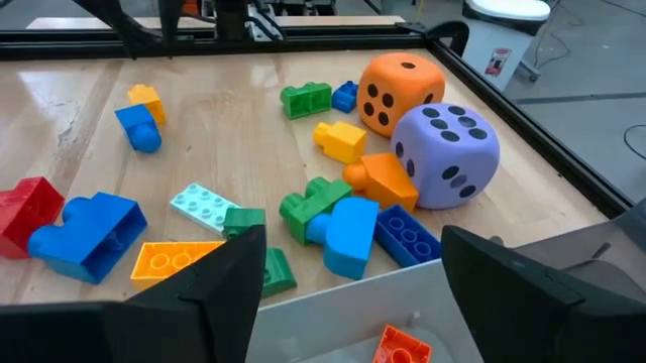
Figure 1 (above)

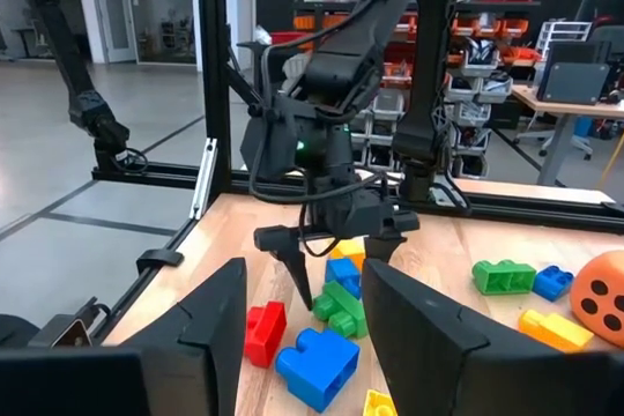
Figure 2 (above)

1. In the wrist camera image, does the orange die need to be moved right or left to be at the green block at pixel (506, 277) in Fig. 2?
left
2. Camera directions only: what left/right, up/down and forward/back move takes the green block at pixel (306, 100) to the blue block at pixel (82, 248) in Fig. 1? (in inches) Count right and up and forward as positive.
(-6.1, -6.1, -7.4)
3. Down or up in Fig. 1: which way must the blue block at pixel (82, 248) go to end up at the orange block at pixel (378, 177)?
up
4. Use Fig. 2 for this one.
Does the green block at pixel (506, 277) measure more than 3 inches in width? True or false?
False.
